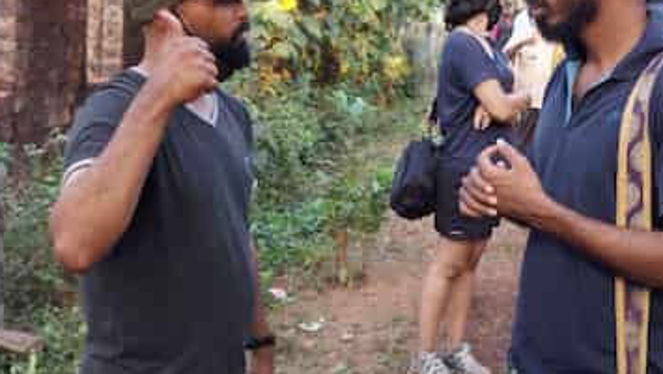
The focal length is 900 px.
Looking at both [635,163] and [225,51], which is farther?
[225,51]

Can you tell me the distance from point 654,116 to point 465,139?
2.12 m

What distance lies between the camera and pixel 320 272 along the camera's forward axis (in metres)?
5.60

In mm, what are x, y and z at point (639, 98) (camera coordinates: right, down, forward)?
(558, -161, 1597)

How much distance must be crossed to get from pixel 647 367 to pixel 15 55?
5.18 meters

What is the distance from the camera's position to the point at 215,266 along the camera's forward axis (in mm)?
1878

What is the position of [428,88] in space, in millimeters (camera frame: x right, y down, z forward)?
(1751, -1765, 16100)

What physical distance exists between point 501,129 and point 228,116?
1.89 m

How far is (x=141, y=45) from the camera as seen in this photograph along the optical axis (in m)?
2.12

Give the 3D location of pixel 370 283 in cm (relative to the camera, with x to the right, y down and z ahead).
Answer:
(24, 60, 557)

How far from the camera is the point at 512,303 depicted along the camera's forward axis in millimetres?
5183

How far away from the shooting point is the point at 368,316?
499 cm

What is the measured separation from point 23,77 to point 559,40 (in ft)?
16.0

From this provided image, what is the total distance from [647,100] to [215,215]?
2.89 feet

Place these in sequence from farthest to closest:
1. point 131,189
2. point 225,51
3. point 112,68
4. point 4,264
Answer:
point 112,68
point 4,264
point 225,51
point 131,189

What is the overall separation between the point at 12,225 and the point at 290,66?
455 centimetres

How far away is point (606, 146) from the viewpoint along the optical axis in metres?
1.64

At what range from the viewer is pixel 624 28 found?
5.64ft

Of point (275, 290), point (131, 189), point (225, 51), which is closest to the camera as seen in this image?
point (131, 189)

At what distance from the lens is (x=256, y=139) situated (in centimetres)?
678

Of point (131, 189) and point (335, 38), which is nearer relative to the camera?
point (131, 189)

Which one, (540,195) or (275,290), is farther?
(275,290)

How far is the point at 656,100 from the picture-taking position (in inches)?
62.3
